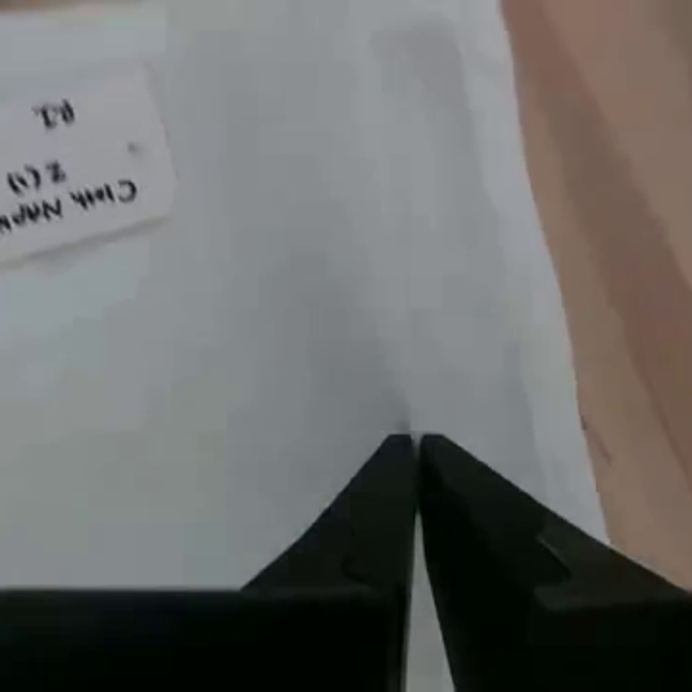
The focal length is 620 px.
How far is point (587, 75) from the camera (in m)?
0.17
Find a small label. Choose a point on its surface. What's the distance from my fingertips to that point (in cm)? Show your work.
Where the fingertips would meet: pixel (414, 455), depth ~ 10.9 cm
Small label: pixel (52, 160), depth ~ 15.0 cm
Ahead = object depth - fingertip depth = 15.0 - 10.9 = 4.1 cm
Right of the fingertips ~ -8.4 cm
Down from the fingertips ~ -6.4 cm
Distance = sqrt(ahead**2 + right**2 + down**2) = sqrt(4.1**2 + (-8.4)**2 + (-6.4)**2) = 11.3 cm
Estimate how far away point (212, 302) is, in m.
0.15
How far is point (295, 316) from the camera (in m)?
0.16
